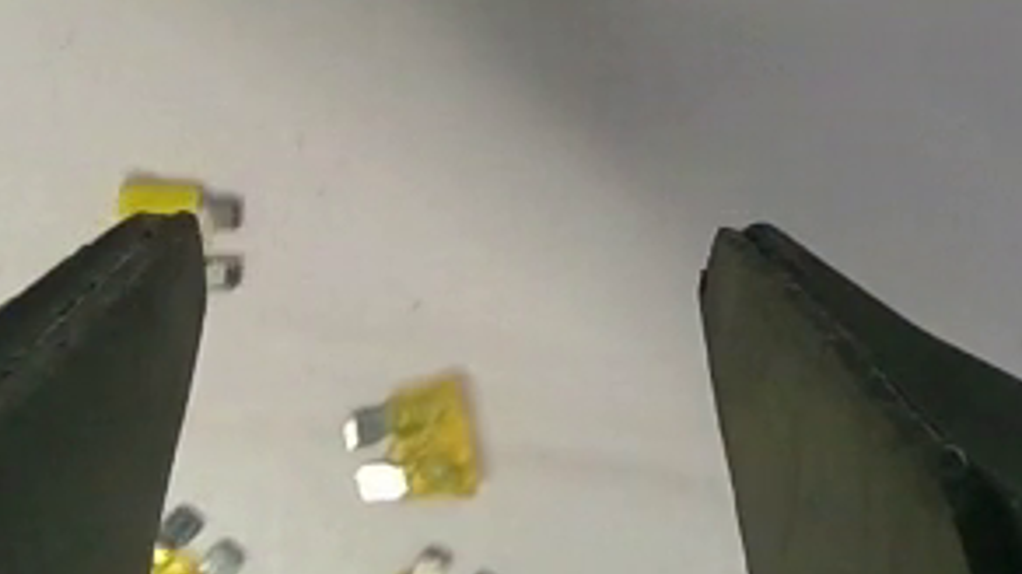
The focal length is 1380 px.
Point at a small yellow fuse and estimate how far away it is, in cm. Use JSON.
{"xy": [425, 425], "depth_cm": 22.3}
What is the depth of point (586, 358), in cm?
22.4
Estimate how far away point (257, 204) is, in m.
0.218
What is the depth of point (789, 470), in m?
0.114
